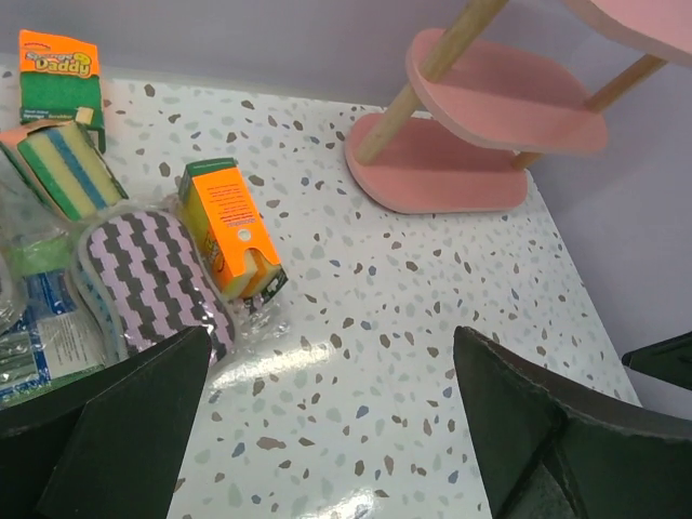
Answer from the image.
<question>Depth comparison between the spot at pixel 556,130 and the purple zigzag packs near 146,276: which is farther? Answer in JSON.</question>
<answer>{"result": "spot at pixel 556,130"}</answer>
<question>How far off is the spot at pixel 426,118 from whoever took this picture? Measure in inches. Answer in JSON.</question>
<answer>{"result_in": 29.0}</answer>
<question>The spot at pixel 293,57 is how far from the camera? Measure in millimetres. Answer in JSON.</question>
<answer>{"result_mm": 605}</answer>
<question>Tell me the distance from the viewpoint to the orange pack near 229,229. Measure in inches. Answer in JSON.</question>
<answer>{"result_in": 14.5}</answer>
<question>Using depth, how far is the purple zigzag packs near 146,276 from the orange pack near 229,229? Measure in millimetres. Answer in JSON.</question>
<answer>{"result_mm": 77}</answer>
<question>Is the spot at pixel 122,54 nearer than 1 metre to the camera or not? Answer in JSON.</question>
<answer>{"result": true}</answer>
